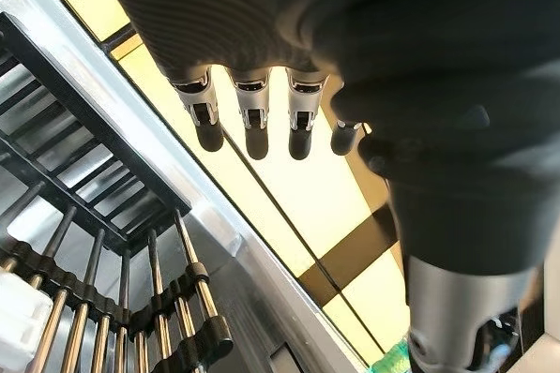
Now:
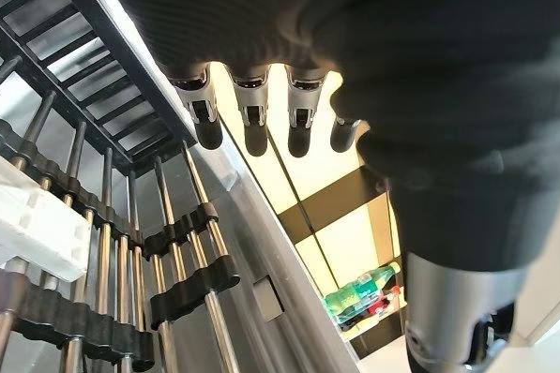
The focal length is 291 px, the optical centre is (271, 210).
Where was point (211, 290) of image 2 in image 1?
[198, 365]
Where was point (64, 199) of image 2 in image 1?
[31, 280]
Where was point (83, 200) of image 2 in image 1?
[56, 279]
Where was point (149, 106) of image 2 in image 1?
[139, 180]
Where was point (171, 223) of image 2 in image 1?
[159, 293]
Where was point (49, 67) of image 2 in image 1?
[35, 159]
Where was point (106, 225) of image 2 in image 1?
[83, 305]
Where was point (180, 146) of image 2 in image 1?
[173, 215]
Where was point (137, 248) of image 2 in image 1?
[122, 330]
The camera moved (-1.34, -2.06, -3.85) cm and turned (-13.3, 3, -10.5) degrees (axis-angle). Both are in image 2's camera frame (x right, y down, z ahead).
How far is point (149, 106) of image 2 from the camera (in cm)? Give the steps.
In image 1: (139, 180)
Lens distortion: small
Without the rotation = (139, 180) rotated by (13.3, -3, 10.5) degrees = (126, 79)
Parallax in y = 79 - 106 = -27 px
Pixels from centre = 79 - 210 = -131 px
Depth = (focal length × move down - pixels from centre × move ahead) / parallax = (291 × (-2.06) - (-131) × (-3.85)) / (-27) = (-599.46 - 504.35) / (-27) = -1103.81 / (-27) = 40.9 cm
